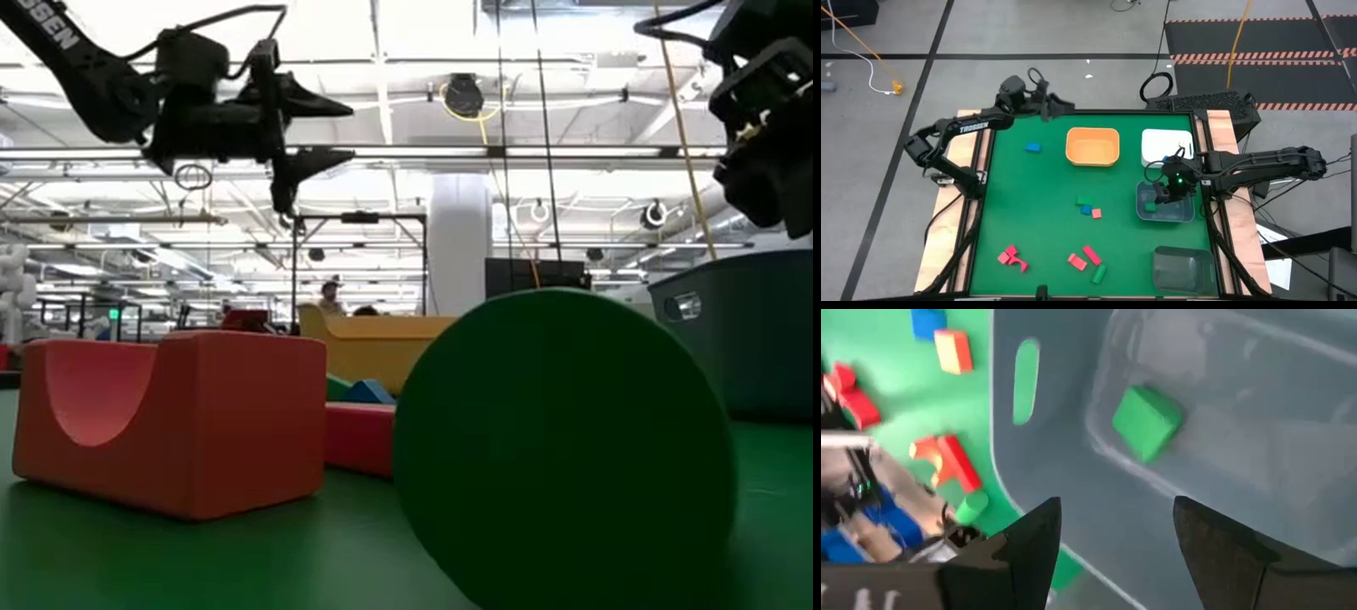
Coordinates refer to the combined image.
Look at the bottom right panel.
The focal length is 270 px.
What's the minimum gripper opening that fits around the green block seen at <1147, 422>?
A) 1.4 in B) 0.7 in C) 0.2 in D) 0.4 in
A
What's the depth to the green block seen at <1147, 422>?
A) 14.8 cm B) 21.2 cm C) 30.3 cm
A
